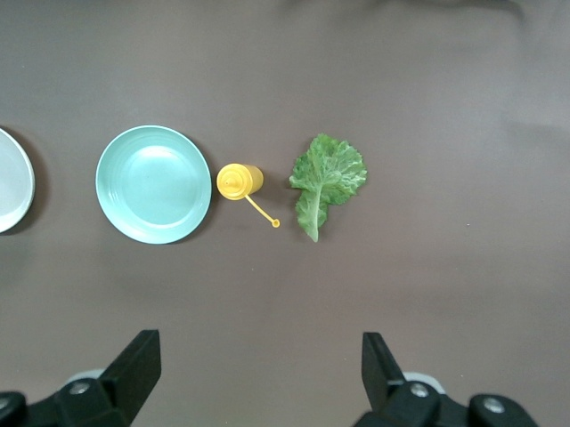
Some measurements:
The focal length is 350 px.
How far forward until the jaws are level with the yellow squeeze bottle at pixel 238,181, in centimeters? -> Approximately 28.9 cm.
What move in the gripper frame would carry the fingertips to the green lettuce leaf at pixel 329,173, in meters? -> Measured from the fingertips in the gripper's own frame, the green lettuce leaf at pixel 329,173 lies 0.085 m to the right, 0.080 m up and 0.412 m forward.
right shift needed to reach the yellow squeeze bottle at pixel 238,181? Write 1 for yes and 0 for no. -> 0
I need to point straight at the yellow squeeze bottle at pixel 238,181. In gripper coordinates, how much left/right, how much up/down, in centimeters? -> Go 4.9 cm to the left and 6.9 cm up.
